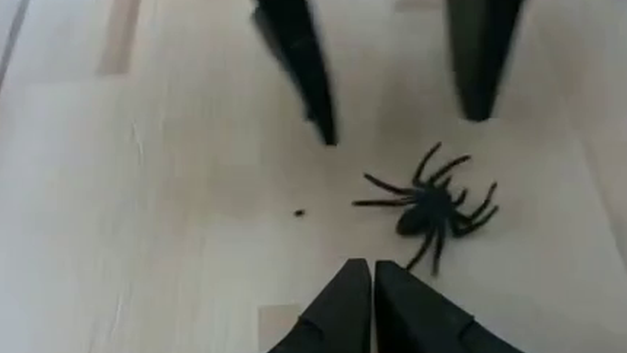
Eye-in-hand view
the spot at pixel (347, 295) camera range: 83 mm
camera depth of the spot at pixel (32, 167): 138 mm
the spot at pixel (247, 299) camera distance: 111 mm
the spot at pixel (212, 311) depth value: 110 mm
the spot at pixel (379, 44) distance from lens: 145 mm
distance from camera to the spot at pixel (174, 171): 131 mm
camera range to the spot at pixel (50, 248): 124 mm
